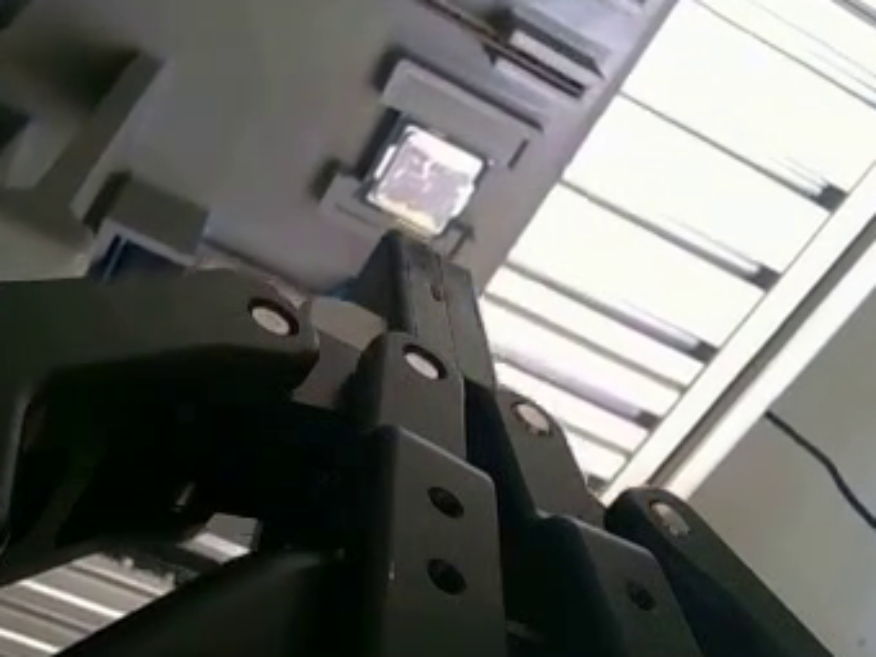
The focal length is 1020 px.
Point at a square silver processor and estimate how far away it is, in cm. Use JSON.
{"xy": [423, 179], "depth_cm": 35.7}
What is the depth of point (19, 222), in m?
0.233
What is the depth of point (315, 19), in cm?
33.9
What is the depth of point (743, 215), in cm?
38.6
